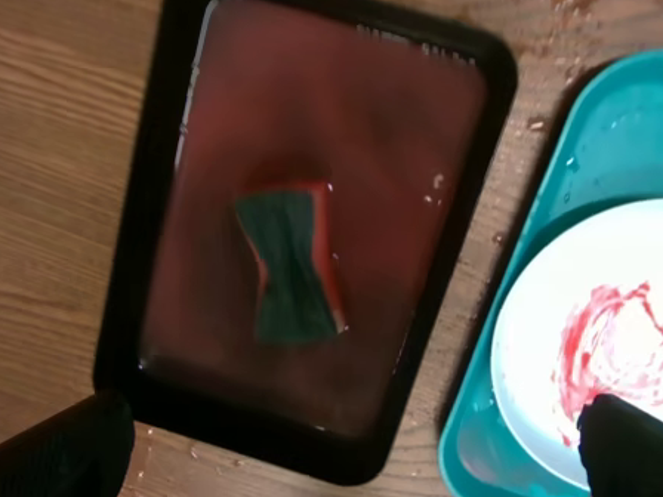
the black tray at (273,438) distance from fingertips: 25.0 centimetres
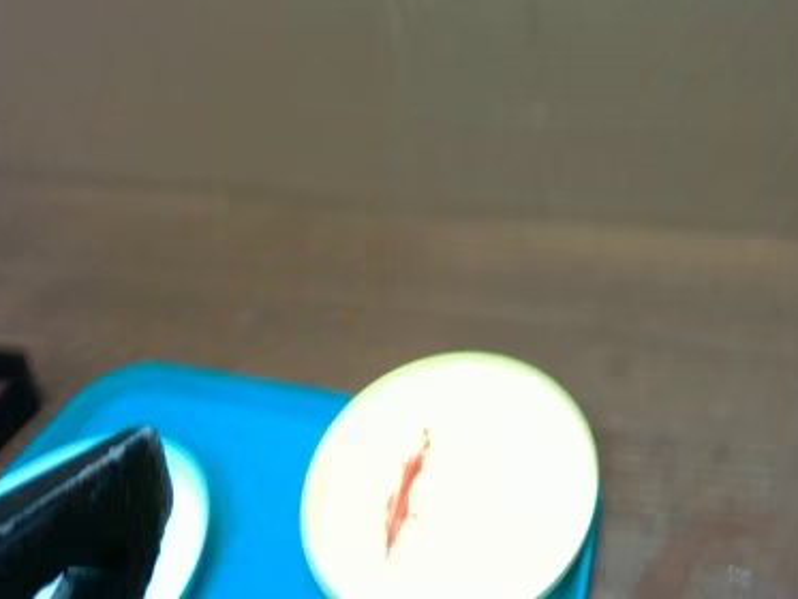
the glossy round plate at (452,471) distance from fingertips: 39.9 centimetres
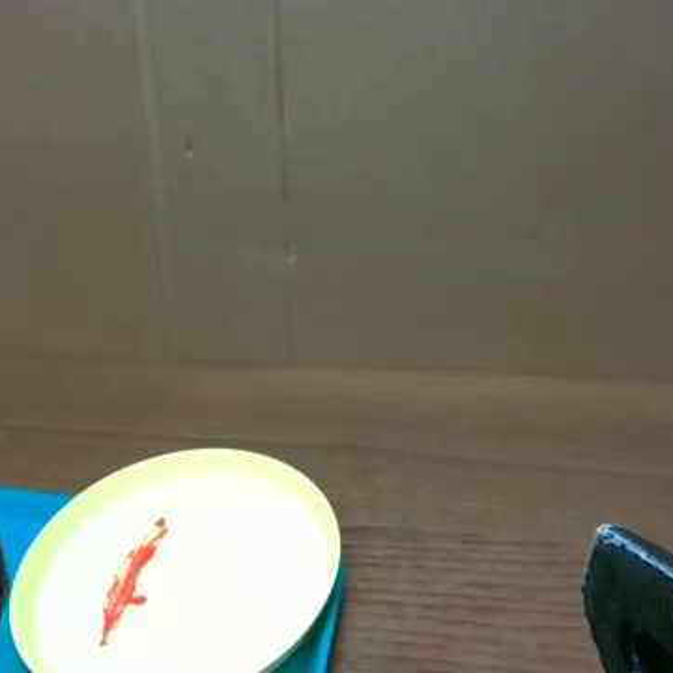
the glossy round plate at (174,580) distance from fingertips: 30.4 centimetres
